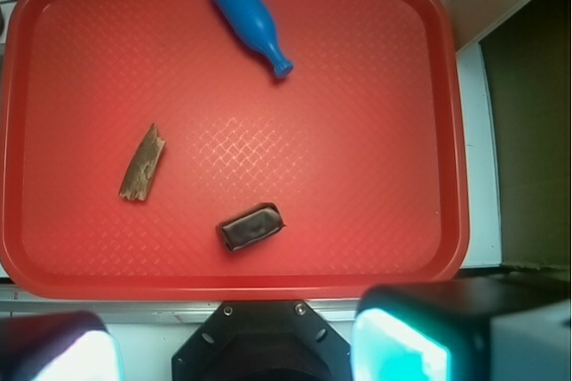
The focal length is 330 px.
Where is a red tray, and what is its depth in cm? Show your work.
Pixel: (234, 283)
Edges: (231, 32), (231, 299)
Apparent size = 299 − 32 = 267 px
Real size ≈ 23.3 cm
Distance from the camera = focal length × real size / apparent size = 330 × 23.3 / 267 = 28.8 cm
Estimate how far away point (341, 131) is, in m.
0.285
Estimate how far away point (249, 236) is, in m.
0.239
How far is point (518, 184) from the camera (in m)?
0.271
